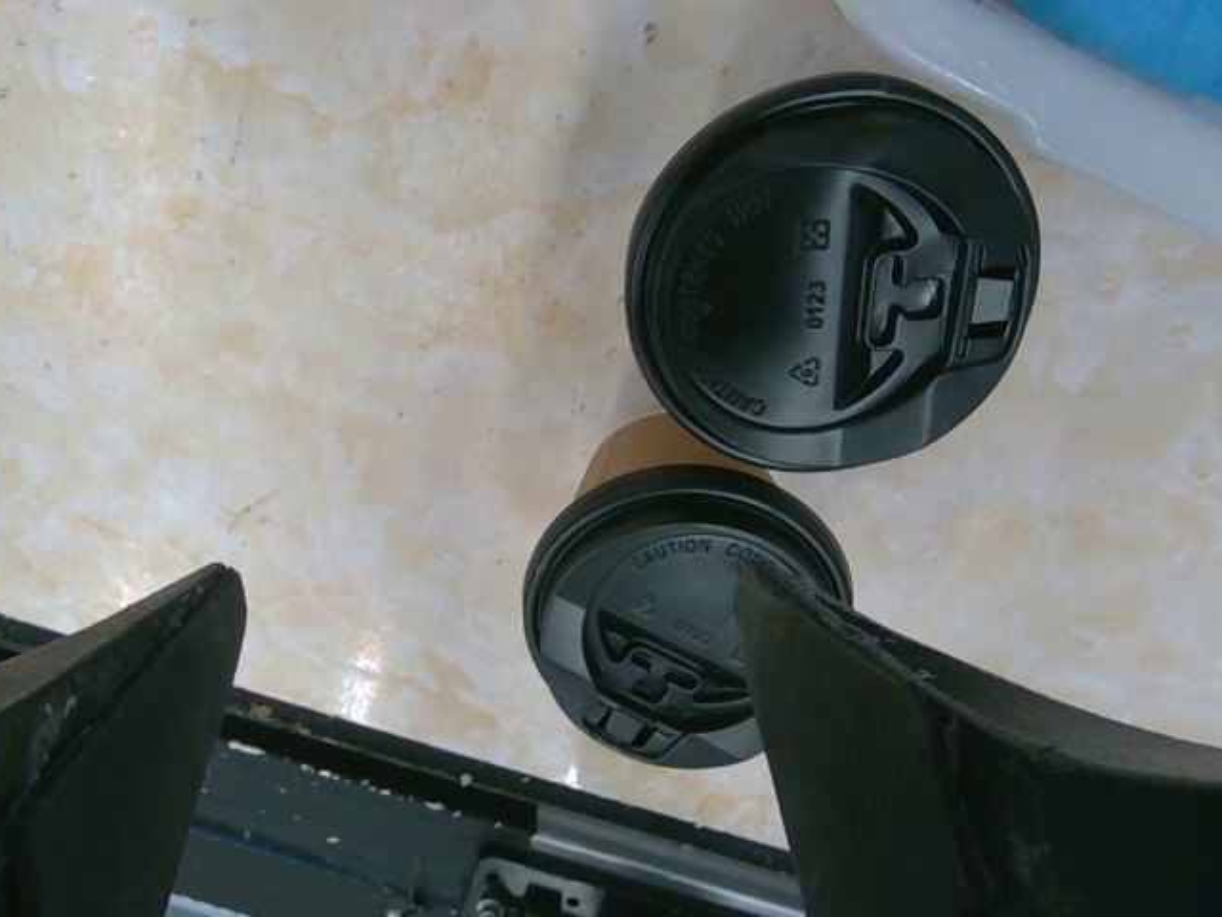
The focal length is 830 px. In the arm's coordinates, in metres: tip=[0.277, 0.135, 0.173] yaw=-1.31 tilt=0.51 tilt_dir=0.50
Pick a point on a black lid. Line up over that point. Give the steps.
Black lid: at (833, 249)
Going straight down, the gripper lands at: (553, 359)
Offset right in the image ≈ 0.066 m
Offset up in the image ≈ 0.053 m
Image right, in the arm's axes = (cos(yaw), sin(yaw)) = (cos(-1.31), sin(-1.31)) = (0.258, -0.966)
Image up, in the arm's axes = (-sin(yaw), cos(yaw)) = (0.966, 0.258)
Move = offset right · image right + offset up · image up = 0.066 · (0.258, -0.966) + 0.053 · (0.966, 0.258) = (0.068, -0.050) m
New position = tip + move = (0.277, 0.135) + (0.068, -0.050) = (0.345, 0.085) m
Length of the move = √(0.068² + (-0.050)²) = 0.084 m
Lined up already (within 0.02 m)? 0.084 ≥ 0.02, so no
